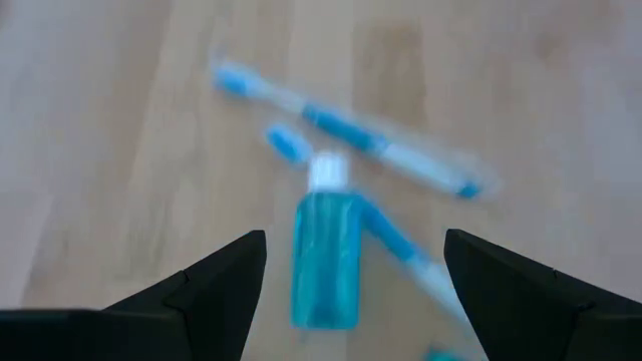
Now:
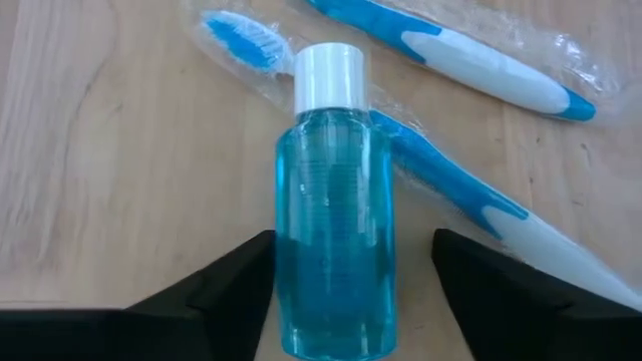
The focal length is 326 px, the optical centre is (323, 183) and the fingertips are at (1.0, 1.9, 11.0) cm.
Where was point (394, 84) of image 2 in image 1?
[363, 175]
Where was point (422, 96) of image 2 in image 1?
[379, 182]
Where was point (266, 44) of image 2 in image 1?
[296, 148]
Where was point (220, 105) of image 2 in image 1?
[266, 179]
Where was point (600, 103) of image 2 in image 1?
[484, 188]
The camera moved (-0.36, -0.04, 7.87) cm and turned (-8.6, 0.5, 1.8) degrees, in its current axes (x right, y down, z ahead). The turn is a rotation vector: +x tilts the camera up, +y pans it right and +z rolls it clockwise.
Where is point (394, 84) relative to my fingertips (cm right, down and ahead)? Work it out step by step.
In image 1: (363, 175)
Lens distortion: small
With the camera's turn undone = (363, 175) rotated by (8.6, -0.5, -1.8) degrees = (360, 124)
Disparity in y = 124 − 84 = 40 px
Pixels from centre = 124 − 183 = -59 px
Depth = (focal length × move down − pixels from centre × move ahead) ÷ disparity = (326 × (-0.04) − (-59) × 7.87) ÷ 40 = (-13.04 − (-464.33)) ÷ 40 = 451.29 ÷ 40 = 11.3 cm
Right of the camera = (x − centre x) × depth ÷ focal length = (394 − 323) × 11.3 ÷ 326 = 2.5 cm
Down from the camera = (y − centre y) × depth ÷ focal length = (84 − 183) × 11.3 ÷ 326 = -3.4 cm
From the fingertips = (right, down, depth) − fingertips = (2.5, -3.4, 11.3) − (1.0, 1.9, 11.0) = (1.5, -5.3, 0.3) cm
Is that point where the fingertips would close? no
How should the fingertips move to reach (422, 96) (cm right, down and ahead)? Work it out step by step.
In image 1: (379, 182)
Lens distortion: small
With the camera's turn undone = (379, 182) rotated by (8.6, -0.5, -1.8) degrees = (376, 131)
Disparity in x = 376 − 422 = -46 px
Pixels from centre = 376 − 323 = 53 px
Depth = (focal length × move right − pixels from centre × move ahead) ÷ disparity = (326 × (-0.36) − 53 × 7.87) ÷ (-46) = (-117.36 − 417.11) ÷ (-46) = -534.47 ÷ (-46) = 11.6 cm
Right of the camera = (x − centre x) × depth ÷ focal length = (422 − 323) × 11.6 ÷ 326 = 3.5 cm
Down from the camera = (y − centre y) × depth ÷ focal length = (96 − 183) × 11.6 ÷ 326 = -3.1 cm
From the fingertips = (right, down, depth) − fingertips = (3.5, -3.1, 11.6) − (1.0, 1.9, 11.0) = (2.5, -5.0, 0.6) cm
Is that point where the fingertips would close? no
